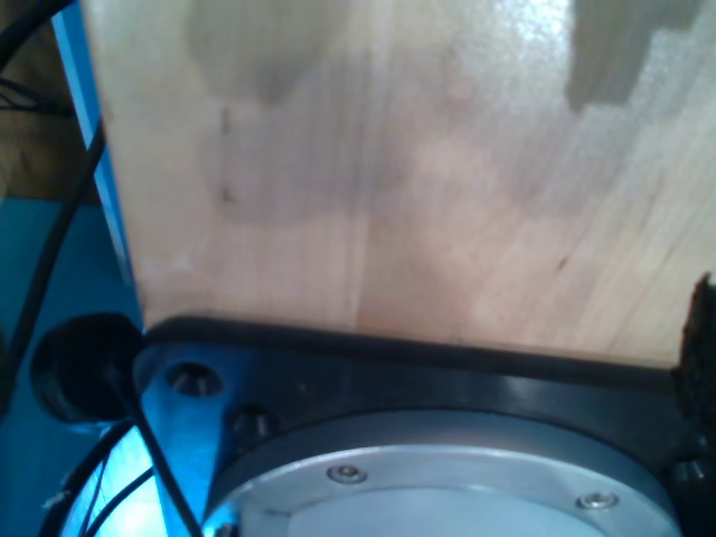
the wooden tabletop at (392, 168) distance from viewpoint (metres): 0.108
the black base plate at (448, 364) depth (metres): 0.134
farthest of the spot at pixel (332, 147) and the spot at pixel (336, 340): spot at pixel (336, 340)
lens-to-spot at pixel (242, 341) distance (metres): 0.134
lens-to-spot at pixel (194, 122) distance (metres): 0.105
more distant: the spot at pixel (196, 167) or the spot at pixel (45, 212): spot at pixel (45, 212)
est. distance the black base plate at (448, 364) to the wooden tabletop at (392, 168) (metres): 0.045
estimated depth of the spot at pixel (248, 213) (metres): 0.117
